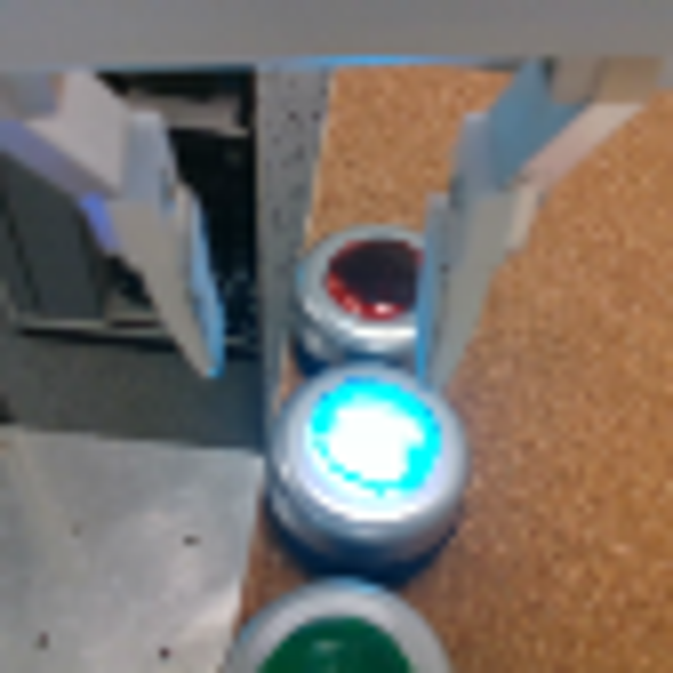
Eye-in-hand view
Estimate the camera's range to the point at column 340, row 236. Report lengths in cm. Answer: Approximately 33.4 cm.
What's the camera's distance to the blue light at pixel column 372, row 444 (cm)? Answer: 26.8 cm, roughly.
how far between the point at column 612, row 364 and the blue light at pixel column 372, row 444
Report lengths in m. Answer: They're about 0.133 m apart.
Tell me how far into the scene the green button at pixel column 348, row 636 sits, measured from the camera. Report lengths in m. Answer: 0.236 m.
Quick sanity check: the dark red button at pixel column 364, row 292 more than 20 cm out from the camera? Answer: Yes.
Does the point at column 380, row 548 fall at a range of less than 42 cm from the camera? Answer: Yes.
